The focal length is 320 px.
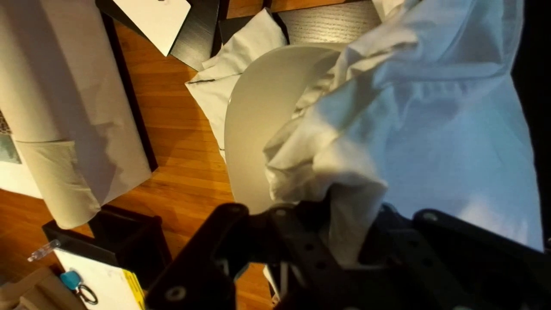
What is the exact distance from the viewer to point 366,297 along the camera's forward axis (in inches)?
3.09

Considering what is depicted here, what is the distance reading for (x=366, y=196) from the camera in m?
0.127

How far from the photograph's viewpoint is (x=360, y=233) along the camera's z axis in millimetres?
121

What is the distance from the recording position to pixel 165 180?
2018mm

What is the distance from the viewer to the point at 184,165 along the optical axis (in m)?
1.871

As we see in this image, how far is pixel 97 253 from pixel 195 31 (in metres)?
1.775

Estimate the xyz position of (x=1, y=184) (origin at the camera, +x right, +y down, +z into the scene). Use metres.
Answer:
(-1.599, 0.164, 1.833)

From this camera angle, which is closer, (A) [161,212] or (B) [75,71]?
(B) [75,71]

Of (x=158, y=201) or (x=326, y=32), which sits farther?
(x=158, y=201)

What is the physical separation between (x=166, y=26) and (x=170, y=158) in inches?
41.61

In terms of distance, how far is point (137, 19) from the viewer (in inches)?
39.12

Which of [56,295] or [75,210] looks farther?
[56,295]

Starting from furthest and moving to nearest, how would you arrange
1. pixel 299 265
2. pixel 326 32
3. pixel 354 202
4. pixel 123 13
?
pixel 123 13 → pixel 326 32 → pixel 354 202 → pixel 299 265

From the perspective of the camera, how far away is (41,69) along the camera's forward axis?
1320mm

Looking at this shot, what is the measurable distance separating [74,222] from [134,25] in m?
1.059

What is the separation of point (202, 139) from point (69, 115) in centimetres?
62.0

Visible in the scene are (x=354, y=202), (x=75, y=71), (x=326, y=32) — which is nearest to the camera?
(x=354, y=202)

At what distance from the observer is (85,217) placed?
1.562 metres

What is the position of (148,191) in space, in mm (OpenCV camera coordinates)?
(-881, 236, 2153)

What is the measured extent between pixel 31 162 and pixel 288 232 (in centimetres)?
167.3

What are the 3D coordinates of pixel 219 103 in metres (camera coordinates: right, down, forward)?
(-0.116, -0.106, 0.632)

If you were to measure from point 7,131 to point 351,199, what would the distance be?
1.761 m

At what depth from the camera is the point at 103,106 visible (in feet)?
5.362
